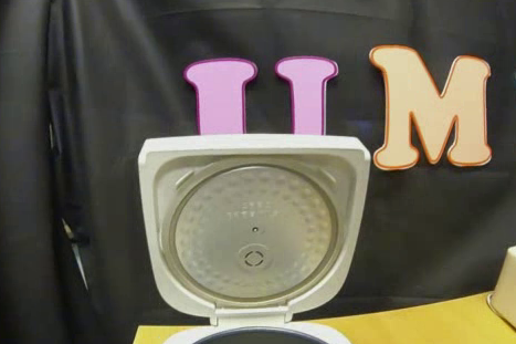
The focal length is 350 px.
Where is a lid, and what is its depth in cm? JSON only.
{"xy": [250, 196], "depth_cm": 34.0}
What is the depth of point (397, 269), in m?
0.730
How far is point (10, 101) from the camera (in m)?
0.516
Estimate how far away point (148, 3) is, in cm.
62.7
